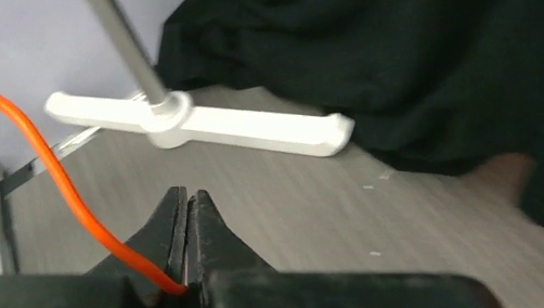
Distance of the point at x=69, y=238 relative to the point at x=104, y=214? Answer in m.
0.042m
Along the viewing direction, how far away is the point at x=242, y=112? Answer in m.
0.447m
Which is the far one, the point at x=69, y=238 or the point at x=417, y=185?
the point at x=69, y=238
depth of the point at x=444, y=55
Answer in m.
0.258m
